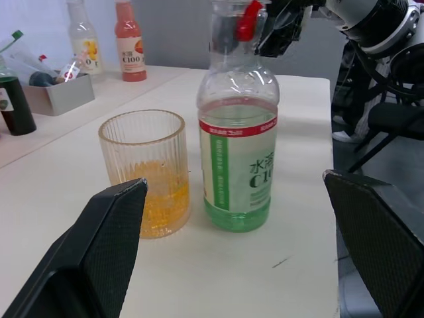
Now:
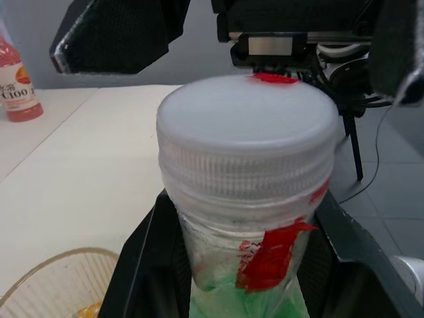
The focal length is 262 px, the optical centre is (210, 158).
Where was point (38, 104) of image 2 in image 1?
[144, 71]
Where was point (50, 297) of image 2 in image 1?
[134, 135]
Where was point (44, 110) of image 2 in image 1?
[147, 77]
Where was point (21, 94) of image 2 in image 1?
[135, 60]
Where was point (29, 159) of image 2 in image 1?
[131, 102]
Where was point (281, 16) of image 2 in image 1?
out of view
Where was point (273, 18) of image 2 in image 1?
out of view
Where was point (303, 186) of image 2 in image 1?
out of view
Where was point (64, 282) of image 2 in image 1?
[143, 131]
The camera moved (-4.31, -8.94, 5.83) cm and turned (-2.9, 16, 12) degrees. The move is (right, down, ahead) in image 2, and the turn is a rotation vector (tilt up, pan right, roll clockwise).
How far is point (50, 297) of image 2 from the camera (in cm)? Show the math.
Match in image 1: (134, 135)
Lens distortion: small
Corrected for the turn = (134, 135) rotated by (2.9, -16, -12) degrees = (40, 145)
Shift in y = 145 − 297 = -152 px
Pixels from centre = 145 − 158 = -13 px
Depth = (focal length × move down − pixels from centre × move ahead) / shift = (262 × (-8.94) − (-13) × 5.83) / (-152) = (-2342.28 − (-75.79)) / (-152) = -2266.49 / (-152) = 14.9 cm
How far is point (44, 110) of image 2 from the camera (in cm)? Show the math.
Match in image 1: (147, 77)
Lens distortion: small
Corrected for the turn = (147, 77) rotated by (2.9, -16, -12) degrees = (40, 76)
Shift in y = 76 − 110 = -34 px
Pixels from centre = 76 − 158 = -82 px
Depth = (focal length × move down − pixels from centre × move ahead) / shift = (262 × (-8.94) − (-82) × 5.83) / (-34) = (-2342.28 − (-478.06)) / (-34) = -1864.22 / (-34) = 54.8 cm
